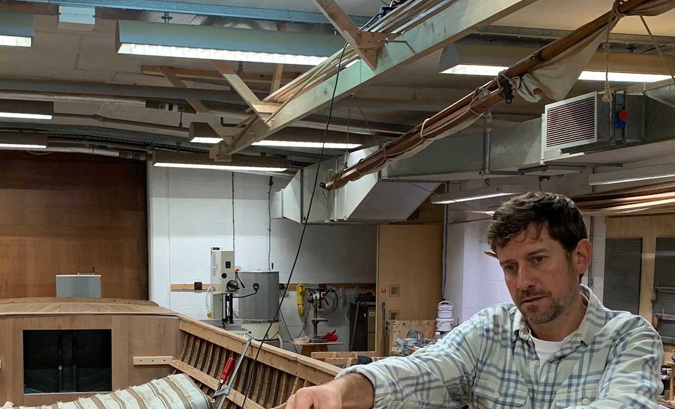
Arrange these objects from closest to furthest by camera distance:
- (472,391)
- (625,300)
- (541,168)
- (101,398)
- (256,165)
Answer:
(472,391), (101,398), (541,168), (625,300), (256,165)

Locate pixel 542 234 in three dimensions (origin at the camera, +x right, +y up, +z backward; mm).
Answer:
(513, -78, -1809)

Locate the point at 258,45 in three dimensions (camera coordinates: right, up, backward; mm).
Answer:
(-527, 1036, -4771)

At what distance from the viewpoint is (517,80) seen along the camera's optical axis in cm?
395

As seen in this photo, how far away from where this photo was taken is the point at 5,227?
10.8 metres

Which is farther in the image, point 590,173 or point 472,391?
point 590,173

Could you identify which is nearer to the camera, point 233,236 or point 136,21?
point 136,21

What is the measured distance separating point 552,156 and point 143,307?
4.09m

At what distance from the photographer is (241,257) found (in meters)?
11.5

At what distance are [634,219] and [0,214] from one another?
8915 mm

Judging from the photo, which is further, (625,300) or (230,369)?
(625,300)

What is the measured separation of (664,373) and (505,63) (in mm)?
2771

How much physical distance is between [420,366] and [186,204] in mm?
9641

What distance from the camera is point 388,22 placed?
13.4ft

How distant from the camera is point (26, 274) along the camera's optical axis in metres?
10.8

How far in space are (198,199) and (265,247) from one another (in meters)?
1.38

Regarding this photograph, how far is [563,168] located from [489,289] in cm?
413

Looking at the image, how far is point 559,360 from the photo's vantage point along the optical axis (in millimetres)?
1753

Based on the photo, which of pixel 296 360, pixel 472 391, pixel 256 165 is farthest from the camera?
pixel 256 165

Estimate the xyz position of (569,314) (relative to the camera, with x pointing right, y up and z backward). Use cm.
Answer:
(58, -28, -179)

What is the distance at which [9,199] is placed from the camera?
10.8m

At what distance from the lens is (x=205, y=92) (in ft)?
22.8

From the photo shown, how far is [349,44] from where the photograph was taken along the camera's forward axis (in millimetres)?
4474
